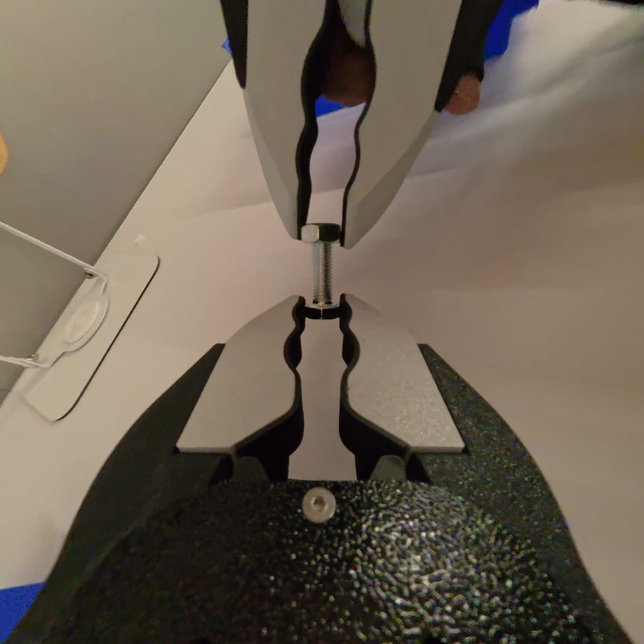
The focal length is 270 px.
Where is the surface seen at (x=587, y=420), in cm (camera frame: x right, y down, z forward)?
(11.7, 4.4, 11.9)

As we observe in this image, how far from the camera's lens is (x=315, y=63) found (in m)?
0.095

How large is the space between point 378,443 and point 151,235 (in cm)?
46.1

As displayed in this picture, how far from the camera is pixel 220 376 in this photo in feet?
0.269

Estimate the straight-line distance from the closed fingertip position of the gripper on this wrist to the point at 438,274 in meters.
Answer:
0.089

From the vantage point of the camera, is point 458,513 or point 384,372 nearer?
point 458,513

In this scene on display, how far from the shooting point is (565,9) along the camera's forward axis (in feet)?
0.787

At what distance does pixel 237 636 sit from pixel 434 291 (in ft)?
0.574

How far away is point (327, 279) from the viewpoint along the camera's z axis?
12.1cm

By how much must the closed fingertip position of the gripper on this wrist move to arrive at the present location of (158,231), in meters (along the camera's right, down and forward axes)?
(-0.241, -0.124, 0.255)

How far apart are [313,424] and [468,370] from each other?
9.6 centimetres

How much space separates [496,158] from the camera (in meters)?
0.201

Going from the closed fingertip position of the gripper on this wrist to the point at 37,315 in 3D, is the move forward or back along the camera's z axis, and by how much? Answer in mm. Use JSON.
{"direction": "forward", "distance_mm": 255}

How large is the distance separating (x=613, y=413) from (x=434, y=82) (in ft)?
0.490

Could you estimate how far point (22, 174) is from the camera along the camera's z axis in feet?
1.234

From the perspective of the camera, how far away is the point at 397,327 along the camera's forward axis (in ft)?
0.343

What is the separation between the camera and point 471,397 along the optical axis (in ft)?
0.260

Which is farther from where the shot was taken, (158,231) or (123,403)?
(158,231)

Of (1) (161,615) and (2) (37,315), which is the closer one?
(1) (161,615)

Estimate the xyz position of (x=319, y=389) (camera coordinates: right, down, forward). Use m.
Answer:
(-0.001, 0.045, 0.180)

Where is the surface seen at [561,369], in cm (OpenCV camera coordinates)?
(11.6, 2.3, 13.1)

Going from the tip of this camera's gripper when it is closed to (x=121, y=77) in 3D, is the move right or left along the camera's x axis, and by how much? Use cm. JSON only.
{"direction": "left", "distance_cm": 34.8}

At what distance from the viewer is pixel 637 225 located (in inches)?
5.67

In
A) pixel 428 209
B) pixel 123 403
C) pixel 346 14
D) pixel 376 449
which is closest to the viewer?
pixel 376 449

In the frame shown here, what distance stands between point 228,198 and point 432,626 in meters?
0.401

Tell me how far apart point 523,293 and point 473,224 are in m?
0.061

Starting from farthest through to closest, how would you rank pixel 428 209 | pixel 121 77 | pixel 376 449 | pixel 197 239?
pixel 121 77 → pixel 197 239 → pixel 428 209 → pixel 376 449
